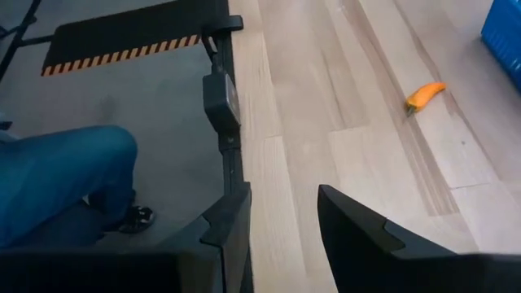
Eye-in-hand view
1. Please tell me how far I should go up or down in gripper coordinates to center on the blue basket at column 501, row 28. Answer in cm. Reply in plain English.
You'd move 7.7 cm up.
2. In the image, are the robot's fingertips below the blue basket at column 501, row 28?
Yes.
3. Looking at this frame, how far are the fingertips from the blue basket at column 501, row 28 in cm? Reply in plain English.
32.8 cm in a straight line.
